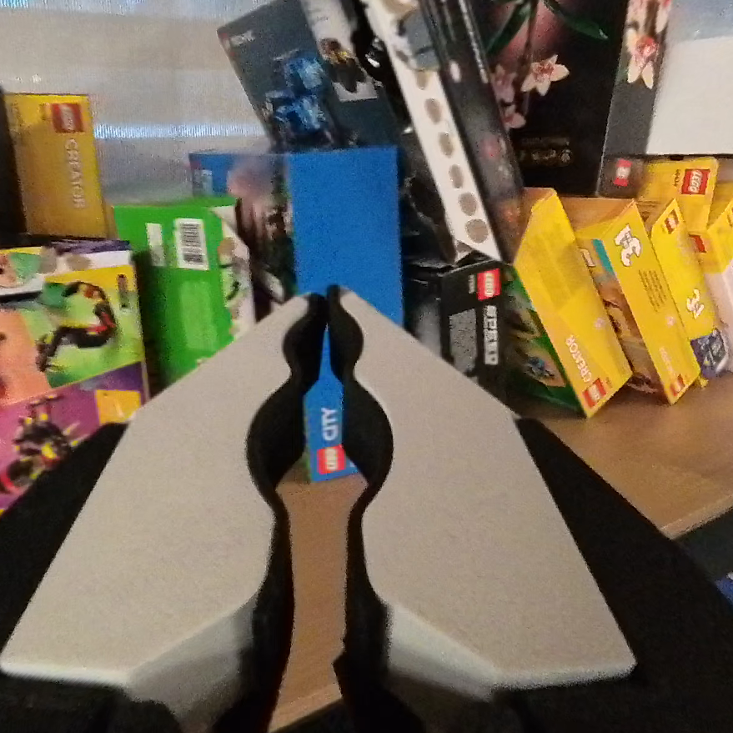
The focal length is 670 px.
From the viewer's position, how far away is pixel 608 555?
78mm

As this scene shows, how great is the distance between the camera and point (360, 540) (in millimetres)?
78

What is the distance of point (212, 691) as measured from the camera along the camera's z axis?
0.232 ft

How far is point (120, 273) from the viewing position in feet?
1.311

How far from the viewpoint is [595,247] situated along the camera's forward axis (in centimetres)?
50.7

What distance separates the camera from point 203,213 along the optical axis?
403mm

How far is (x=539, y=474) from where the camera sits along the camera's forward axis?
0.088 meters

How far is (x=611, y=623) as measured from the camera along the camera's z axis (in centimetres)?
7.0
